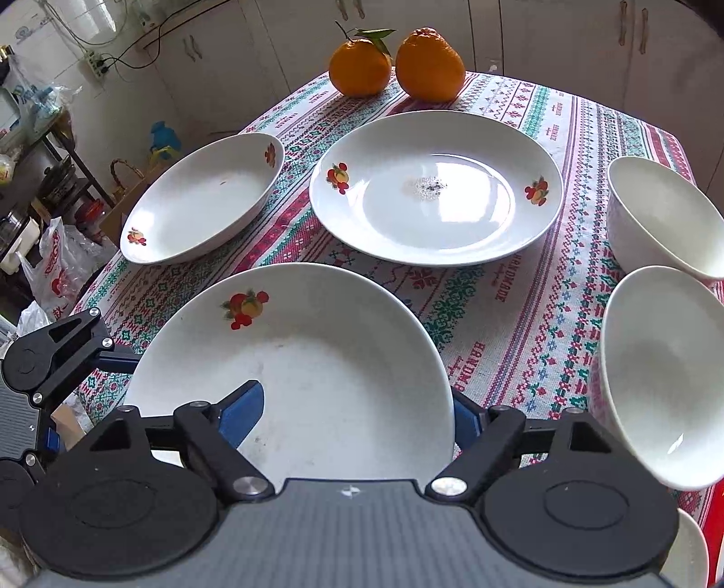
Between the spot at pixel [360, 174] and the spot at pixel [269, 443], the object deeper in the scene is the spot at pixel [360, 174].
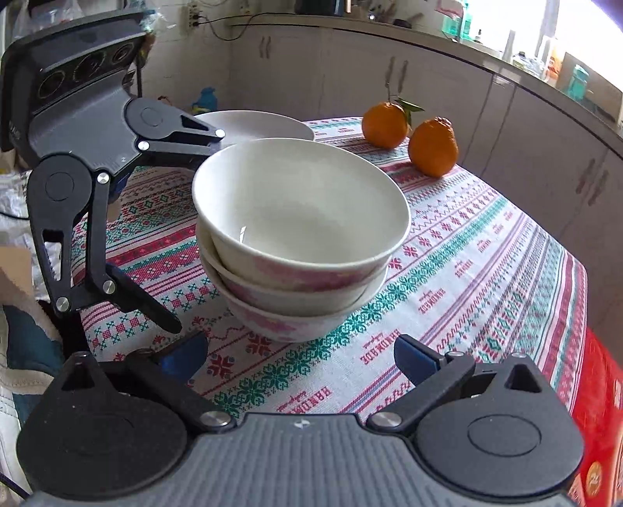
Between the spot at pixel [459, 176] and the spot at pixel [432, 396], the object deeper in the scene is the spot at pixel [459, 176].
